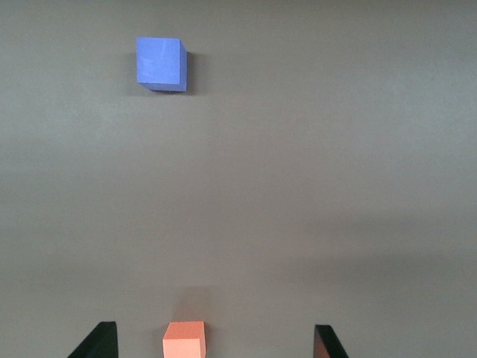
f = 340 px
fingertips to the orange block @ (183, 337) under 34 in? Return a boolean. True
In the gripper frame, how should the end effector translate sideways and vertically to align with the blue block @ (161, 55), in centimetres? In the end effector's frame, pointing the fingers straight at the blue block @ (161, 55) calls for a shift of 9.5 cm left and 23.4 cm up.
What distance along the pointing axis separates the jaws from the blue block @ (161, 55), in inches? Still 12.7 in.
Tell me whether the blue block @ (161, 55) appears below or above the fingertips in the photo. In the photo, the blue block @ (161, 55) is above the fingertips.
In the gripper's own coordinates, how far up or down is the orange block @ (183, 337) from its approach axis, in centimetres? The TCP, moving up or down in the tool frame to center on the orange block @ (183, 337), needs to go 19.3 cm down.
